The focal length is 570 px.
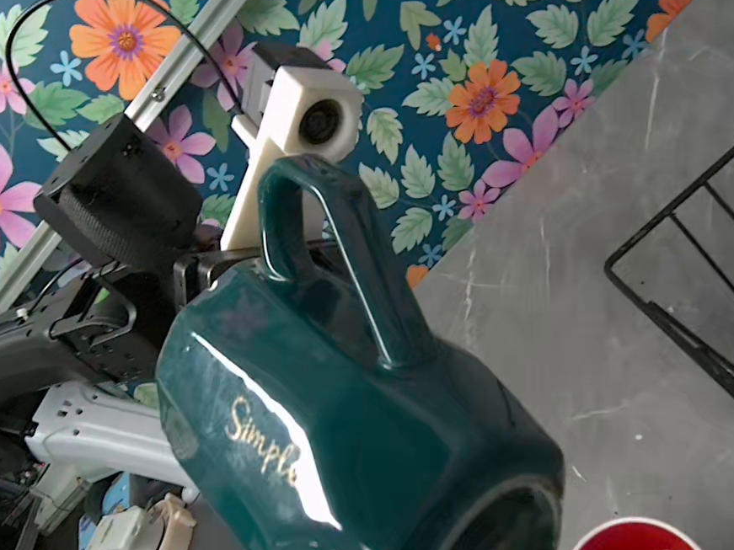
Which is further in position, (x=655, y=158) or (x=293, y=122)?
(x=655, y=158)

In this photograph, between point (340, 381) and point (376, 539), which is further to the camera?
point (340, 381)

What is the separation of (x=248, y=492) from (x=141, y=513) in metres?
0.744

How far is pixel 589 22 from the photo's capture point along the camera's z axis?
745 millimetres

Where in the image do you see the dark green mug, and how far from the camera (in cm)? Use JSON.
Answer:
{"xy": [340, 445], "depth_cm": 12.4}

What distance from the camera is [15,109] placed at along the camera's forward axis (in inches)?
25.67

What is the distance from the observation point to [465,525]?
4.63 inches

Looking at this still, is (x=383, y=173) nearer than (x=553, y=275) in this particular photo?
No

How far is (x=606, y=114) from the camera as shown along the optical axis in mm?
671

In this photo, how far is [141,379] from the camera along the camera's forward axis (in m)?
0.357

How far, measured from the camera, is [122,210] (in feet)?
0.922

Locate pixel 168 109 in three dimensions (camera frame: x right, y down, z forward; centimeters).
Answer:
(-24.2, -19.0, 68.6)

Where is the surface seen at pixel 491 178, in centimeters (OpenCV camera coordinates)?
(17.5, -12.7, 80.7)

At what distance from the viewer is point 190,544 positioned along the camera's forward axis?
0.787 meters

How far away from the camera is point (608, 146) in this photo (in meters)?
0.637

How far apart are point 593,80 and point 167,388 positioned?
2.484 feet

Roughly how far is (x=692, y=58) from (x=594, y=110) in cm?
10.7

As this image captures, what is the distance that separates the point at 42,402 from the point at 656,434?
47.1 centimetres
